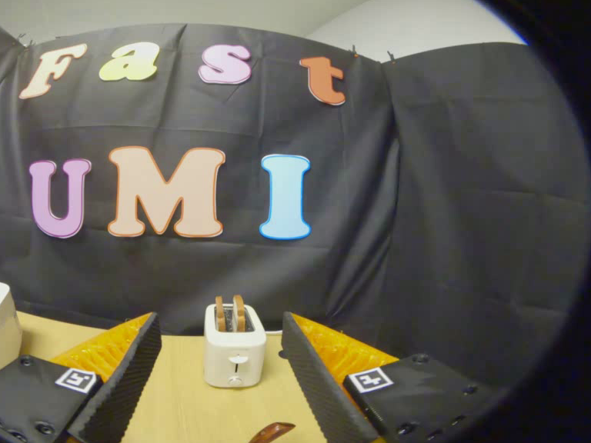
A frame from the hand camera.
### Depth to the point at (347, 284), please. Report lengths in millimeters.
884mm

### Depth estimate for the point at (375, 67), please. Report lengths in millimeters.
971mm

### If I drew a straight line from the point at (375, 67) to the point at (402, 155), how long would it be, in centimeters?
56.2cm

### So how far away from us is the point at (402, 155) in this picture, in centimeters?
91.9cm

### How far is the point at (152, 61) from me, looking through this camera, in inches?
23.7in

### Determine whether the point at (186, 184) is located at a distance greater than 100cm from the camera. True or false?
False

